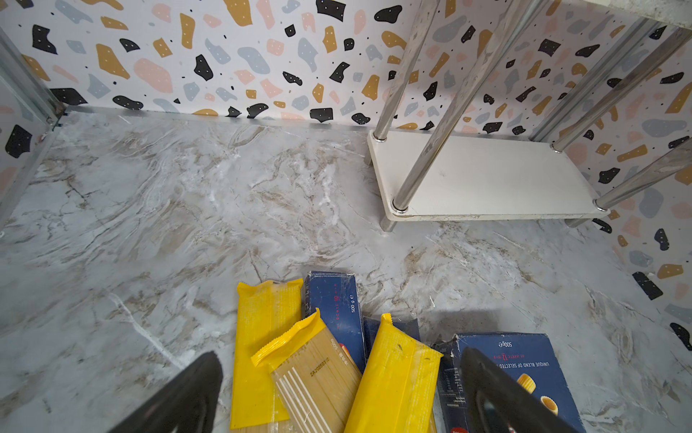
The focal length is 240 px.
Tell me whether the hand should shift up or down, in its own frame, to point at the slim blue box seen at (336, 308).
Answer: It's down.
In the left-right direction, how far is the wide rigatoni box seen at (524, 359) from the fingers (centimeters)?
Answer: About 23.0 centimeters right.
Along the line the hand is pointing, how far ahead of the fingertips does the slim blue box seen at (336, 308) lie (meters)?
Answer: About 0.186 meters along the axis.
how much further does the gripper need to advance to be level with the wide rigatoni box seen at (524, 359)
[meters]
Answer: I'd say 0.139 meters.
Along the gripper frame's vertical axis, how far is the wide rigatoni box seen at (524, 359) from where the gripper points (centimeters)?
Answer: You'd move 19.1 centimeters down.
